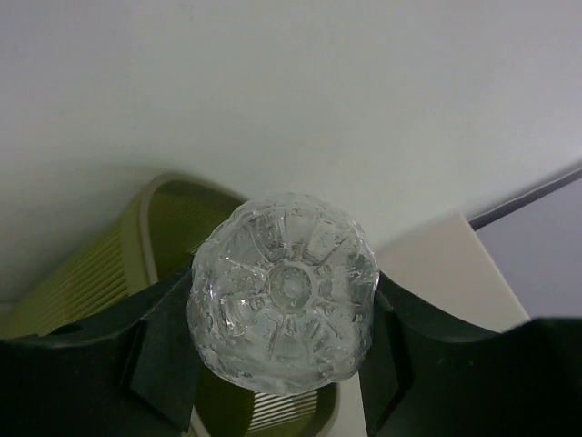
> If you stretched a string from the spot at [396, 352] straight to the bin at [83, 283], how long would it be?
27 centimetres
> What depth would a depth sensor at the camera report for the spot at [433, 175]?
58 centimetres
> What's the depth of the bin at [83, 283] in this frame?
27 centimetres
